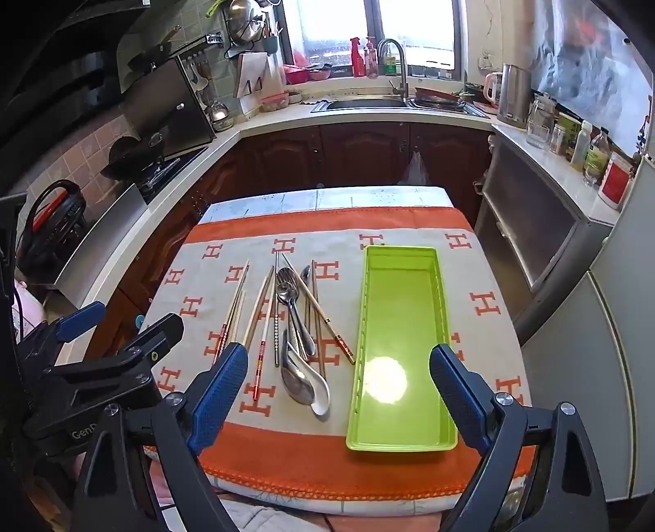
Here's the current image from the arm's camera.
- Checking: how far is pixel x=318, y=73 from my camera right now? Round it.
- 43 inches
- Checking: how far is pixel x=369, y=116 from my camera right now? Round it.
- 32 inches
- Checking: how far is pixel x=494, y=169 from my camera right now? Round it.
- 32 inches
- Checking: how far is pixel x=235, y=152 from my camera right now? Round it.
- 35 inches
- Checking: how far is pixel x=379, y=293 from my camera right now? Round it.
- 16 inches
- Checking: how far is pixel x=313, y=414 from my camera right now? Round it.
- 11 inches
